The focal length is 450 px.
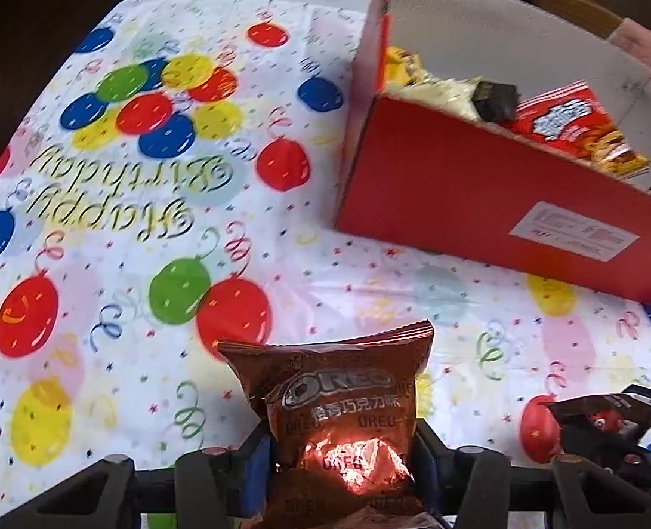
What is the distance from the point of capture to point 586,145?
289 millimetres

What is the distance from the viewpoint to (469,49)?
0.359m

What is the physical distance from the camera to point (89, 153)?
28.7 centimetres

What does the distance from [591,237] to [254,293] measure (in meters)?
0.205

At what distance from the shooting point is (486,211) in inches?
9.38

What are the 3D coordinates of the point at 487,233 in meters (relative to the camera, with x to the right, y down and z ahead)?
(0.097, -0.021, 0.256)

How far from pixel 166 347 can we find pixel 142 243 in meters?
0.069

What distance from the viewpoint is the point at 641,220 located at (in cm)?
21.4

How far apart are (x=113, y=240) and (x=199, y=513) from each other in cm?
21.9

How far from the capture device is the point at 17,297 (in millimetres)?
223

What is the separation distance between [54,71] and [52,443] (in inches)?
70.79

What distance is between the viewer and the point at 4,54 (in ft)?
4.889

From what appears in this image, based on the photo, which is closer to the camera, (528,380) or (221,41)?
(528,380)

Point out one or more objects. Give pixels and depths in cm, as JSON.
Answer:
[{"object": "table", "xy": [67, 260], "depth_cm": 24.0}, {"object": "brown Oreo packet", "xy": [342, 421], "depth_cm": 12.8}]

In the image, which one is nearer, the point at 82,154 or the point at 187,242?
the point at 187,242

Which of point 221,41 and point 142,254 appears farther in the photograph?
point 221,41

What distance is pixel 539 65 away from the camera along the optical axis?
0.356 metres

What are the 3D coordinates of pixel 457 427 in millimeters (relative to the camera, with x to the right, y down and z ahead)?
(72, 87, 224)
